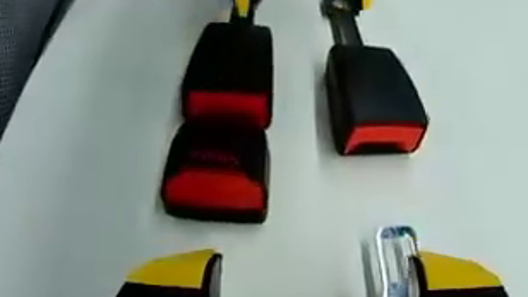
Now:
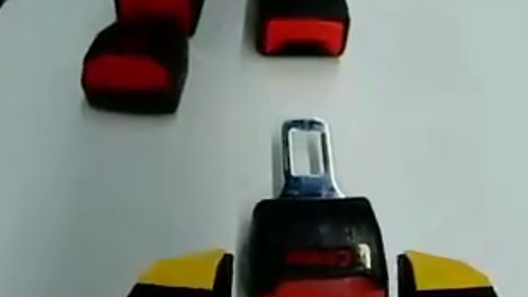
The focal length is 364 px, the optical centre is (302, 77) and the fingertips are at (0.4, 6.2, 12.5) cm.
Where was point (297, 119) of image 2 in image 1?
[390, 226]
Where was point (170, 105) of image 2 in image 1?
[259, 217]
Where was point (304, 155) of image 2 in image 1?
[393, 262]
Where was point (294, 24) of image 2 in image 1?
[378, 129]
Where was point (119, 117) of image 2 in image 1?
[198, 224]
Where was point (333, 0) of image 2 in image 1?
[409, 98]
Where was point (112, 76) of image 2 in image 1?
[198, 192]
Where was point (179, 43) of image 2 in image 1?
[263, 152]
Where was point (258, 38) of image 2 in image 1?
[335, 137]
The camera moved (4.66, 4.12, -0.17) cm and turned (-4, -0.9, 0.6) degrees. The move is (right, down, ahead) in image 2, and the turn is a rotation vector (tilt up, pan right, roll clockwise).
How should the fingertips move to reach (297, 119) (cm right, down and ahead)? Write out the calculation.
In image 1: (390, 226)
Lens distortion: significant, but it mostly cancels in the depth
Corrected for the turn = (390, 226) rotated by (4, 0.9, -0.6) degrees = (395, 197)
Shift in x = 395 - 297 = 98 px
Pixels from centre = 395 - 302 = 93 px
Depth = (focal length * move right - pixels from centre * move ahead) / shift = (364 * 4.66 - 93 * (-0.17)) / 98 = (1696.24 - (-15.81)) / 98 = 1712.05 / 98 = 17.5 cm
Right of the camera = (x - centre x) * depth / focal length = (297 - 302) * 17.5 / 364 = -0.2 cm
Down from the camera = (y - centre y) * depth / focal length = (119 - 77) * 17.5 / 364 = 2.0 cm
Offset = (right, down, depth) - fingertips = (-0.2, 2.0, 17.5) - (0.4, 6.2, 12.5) = (-0.6, -4.2, 5.0) cm
Between the fingers? no
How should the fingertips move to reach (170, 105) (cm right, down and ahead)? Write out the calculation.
In image 1: (259, 217)
Lens distortion: small
Corrected for the turn = (259, 217) rotated by (4, 0.9, -0.6) degrees = (267, 189)
Shift in x = 267 - 170 = 97 px
Pixels from centre = 267 - 302 = -35 px
Depth = (focal length * move right - pixels from centre * move ahead) / shift = (364 * 4.66 - (-35) * (-0.17)) / 97 = (1696.24 - 5.95) / 97 = 1690.29 / 97 = 17.4 cm
Right of the camera ≈ -6.6 cm
Down from the camera ≈ 1.4 cm
Offset = (right, down, depth) - fingertips = (-6.6, 1.4, 17.4) - (0.4, 6.2, 12.5) = (-7.0, -4.8, 4.9) cm
Between the fingers? no
